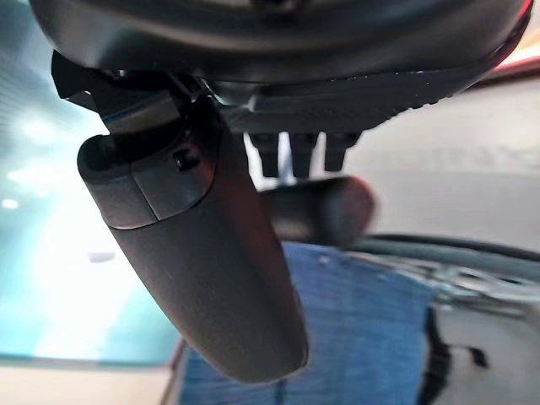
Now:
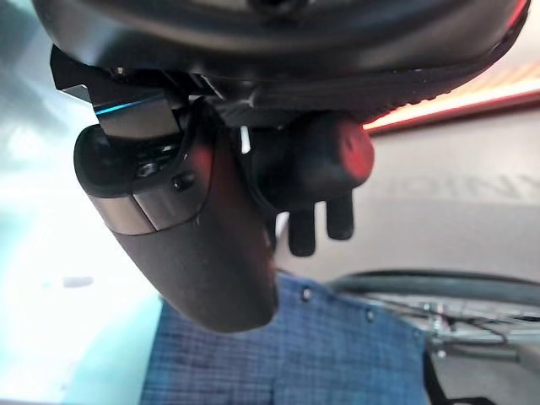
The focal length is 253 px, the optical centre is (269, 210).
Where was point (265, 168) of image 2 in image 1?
moved
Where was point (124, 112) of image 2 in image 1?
on the gripper
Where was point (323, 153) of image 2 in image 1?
moved
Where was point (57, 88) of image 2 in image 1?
on the gripper
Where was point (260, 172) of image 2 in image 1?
moved
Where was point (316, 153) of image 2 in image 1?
moved
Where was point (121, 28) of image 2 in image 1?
on the gripper
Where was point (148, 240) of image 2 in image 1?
on the gripper
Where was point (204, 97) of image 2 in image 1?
on the gripper
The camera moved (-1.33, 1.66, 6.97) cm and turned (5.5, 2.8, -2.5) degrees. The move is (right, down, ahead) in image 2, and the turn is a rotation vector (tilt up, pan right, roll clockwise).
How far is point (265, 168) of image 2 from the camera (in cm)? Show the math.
In image 1: it moved, so can't triangulate
Estimated depth ≈ 8.5 cm
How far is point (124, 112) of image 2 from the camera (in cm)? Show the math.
In image 1: it moves with the camera, so can't triangulate
Estimated depth ≈ 5.7 cm
